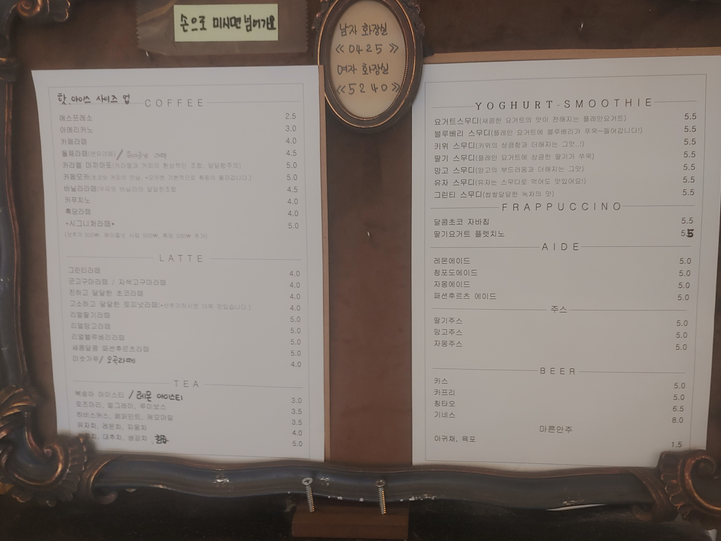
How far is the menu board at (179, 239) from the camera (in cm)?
45.2
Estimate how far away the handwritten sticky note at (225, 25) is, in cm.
43.5
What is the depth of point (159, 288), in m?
0.450
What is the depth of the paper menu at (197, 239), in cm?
45.2
